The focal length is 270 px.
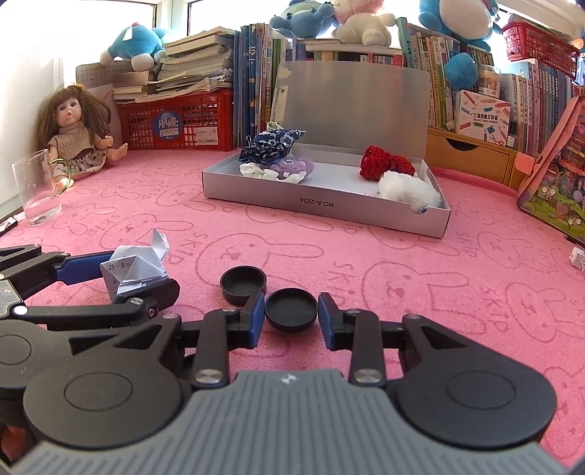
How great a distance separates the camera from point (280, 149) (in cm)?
36.6

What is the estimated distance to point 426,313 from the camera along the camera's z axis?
17.6 cm

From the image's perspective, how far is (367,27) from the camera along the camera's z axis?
1.487 ft

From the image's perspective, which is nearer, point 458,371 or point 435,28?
point 458,371

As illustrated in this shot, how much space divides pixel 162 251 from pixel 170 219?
12.2cm

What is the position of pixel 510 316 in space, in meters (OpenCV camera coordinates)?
(0.182, 0.070, 0.161)

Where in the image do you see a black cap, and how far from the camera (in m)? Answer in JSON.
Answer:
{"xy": [291, 310], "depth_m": 0.156}

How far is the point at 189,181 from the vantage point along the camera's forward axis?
0.403 meters

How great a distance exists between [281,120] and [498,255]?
45.9 cm

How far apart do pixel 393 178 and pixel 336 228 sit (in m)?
0.086

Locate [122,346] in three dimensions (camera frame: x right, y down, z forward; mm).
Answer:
(-51, 34, 66)

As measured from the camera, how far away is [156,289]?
5.79 inches

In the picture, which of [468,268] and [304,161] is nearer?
[468,268]

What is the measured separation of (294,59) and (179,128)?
1.049ft

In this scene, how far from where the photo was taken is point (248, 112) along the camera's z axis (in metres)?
0.558

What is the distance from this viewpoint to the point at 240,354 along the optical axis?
0.149 metres

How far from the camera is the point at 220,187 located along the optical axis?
0.325 meters

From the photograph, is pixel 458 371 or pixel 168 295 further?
pixel 168 295
